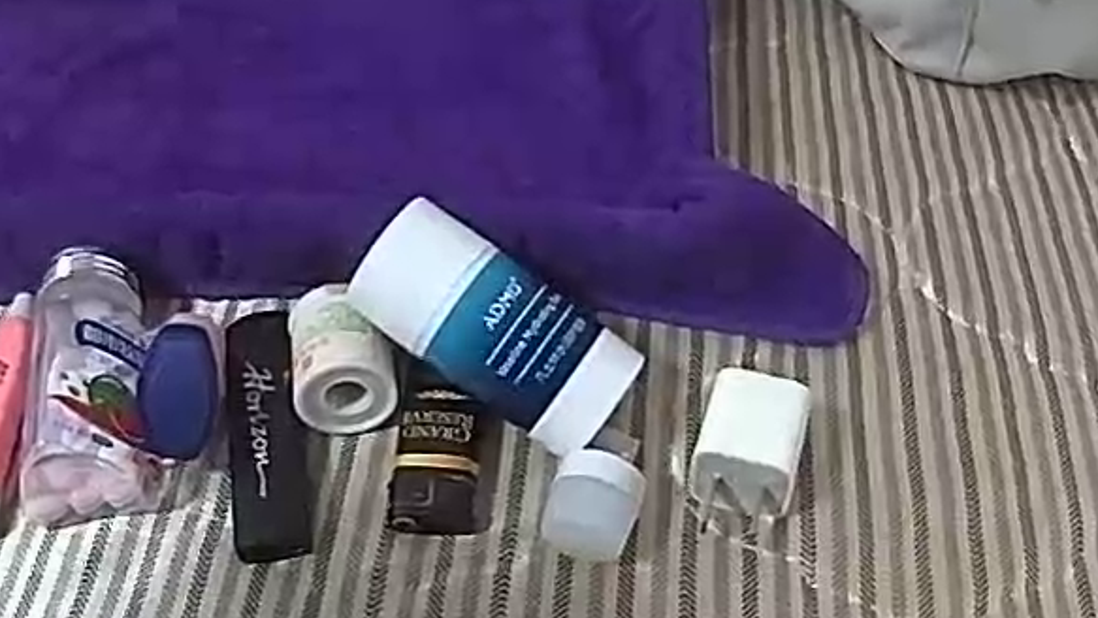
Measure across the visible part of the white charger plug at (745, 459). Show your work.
Real size ≈ 3.6 cm
Endpoints: (733, 506), (768, 373)
Size in pixels = √((768 − 733)² + (506 − 373)²) = 138 px
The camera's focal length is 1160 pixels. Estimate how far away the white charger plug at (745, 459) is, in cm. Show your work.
Depth = focal length × real size / size in pixels = 1160 × 3.6 / 138 = 30.3 cm
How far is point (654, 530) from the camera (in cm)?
30.7
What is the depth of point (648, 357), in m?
0.342
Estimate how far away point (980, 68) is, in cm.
40.8
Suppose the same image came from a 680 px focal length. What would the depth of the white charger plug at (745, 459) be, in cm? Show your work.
Depth = focal length × real size / size in pixels = 680 × 3.6 / 138 = 17.7 cm
